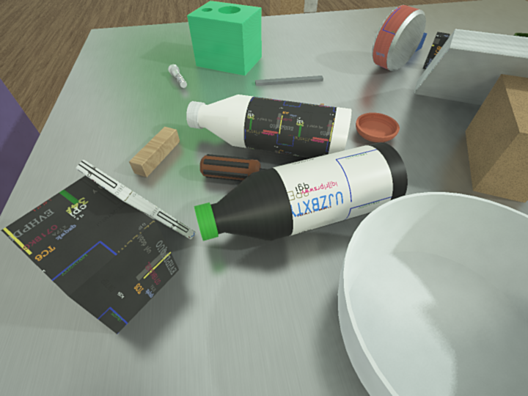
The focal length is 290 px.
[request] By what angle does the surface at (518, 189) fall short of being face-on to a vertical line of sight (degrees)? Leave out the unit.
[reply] 90
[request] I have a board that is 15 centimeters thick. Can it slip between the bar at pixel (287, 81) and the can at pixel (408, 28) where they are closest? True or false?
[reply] false
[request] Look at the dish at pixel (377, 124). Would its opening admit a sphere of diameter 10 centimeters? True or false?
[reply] false
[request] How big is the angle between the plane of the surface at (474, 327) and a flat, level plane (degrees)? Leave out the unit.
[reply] 0
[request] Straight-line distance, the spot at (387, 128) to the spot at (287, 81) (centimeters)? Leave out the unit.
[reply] 17
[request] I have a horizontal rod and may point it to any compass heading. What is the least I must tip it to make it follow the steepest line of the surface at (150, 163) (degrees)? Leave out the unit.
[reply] 89
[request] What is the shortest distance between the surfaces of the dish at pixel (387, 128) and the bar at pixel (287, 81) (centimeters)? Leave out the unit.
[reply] 11
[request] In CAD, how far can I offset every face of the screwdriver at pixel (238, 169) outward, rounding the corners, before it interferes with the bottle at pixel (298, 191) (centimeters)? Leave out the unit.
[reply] 1
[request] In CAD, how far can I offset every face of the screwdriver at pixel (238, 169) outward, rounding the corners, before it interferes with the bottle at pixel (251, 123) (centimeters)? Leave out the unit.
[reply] 2
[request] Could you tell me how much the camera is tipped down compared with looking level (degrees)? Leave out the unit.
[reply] 49
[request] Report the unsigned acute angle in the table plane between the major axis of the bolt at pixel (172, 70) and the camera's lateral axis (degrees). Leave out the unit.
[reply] 63
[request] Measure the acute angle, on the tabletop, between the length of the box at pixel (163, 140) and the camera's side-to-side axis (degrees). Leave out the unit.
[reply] 68
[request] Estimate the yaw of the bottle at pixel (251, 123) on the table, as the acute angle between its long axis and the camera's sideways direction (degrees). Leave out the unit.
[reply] 14
